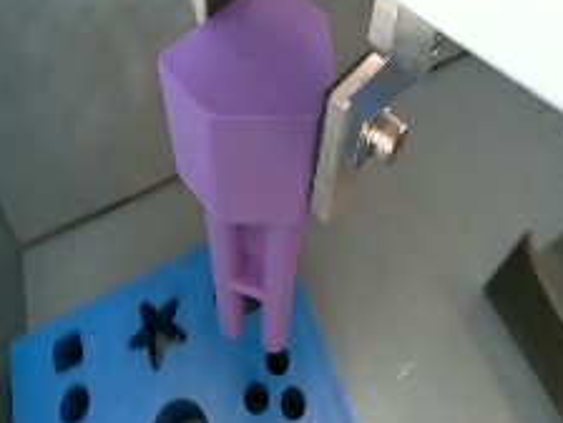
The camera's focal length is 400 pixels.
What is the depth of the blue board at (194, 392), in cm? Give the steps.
True size ≈ 24.8 cm
Endpoints: (13, 392), (343, 392)
Size in the image = 343 − 13 = 330 px
Distance = focal length × true size / size in the image = 400 × 24.8 / 330 = 30.1 cm
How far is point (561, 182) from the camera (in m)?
0.414
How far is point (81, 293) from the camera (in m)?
0.386
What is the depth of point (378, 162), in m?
0.438
